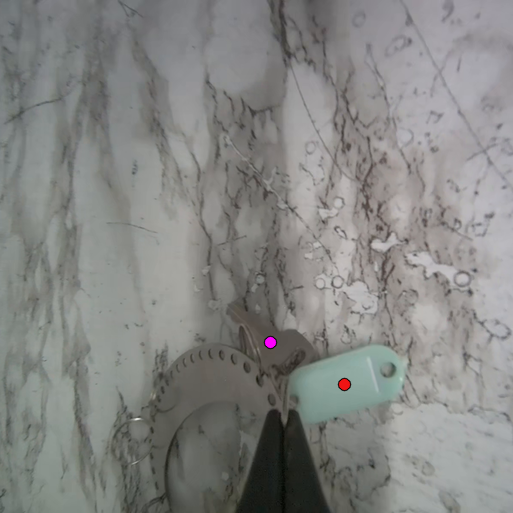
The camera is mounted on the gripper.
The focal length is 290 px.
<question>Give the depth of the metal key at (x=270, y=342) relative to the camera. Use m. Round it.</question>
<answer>0.13 m</answer>
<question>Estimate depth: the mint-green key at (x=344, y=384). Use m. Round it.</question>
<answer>0.11 m</answer>
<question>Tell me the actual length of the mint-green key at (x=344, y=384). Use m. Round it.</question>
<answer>0.05 m</answer>
